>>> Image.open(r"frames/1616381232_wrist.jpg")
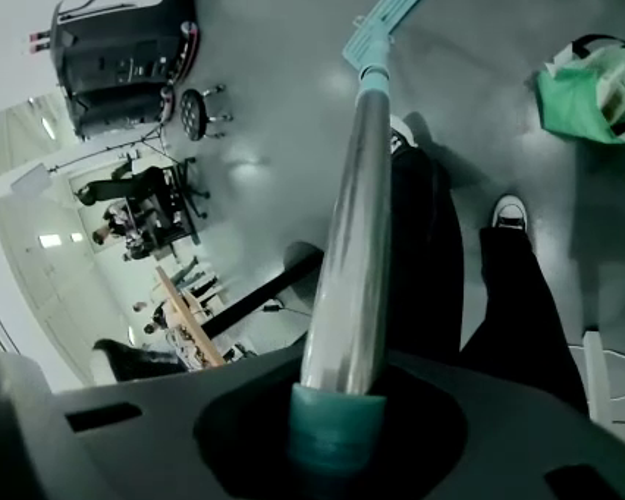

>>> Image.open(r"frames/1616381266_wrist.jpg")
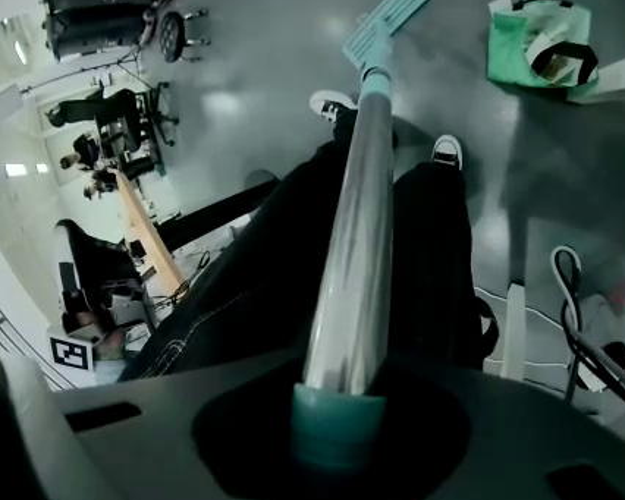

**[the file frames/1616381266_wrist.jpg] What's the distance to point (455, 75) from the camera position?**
1.5ft

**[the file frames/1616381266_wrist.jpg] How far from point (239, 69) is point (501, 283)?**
5.3ft

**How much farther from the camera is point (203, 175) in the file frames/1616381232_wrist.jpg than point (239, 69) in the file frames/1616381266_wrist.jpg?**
3.2ft

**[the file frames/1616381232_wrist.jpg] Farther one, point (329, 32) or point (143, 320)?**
Point (143, 320)

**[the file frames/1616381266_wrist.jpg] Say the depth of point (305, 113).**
2.9ft

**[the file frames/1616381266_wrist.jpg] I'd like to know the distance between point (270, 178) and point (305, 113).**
1.6ft

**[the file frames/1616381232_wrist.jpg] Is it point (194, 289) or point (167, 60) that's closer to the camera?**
Point (167, 60)

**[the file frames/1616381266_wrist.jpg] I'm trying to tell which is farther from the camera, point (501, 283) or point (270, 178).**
Point (270, 178)

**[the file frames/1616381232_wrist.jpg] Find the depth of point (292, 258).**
4.8ft

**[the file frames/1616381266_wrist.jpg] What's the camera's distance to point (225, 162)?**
5.0ft

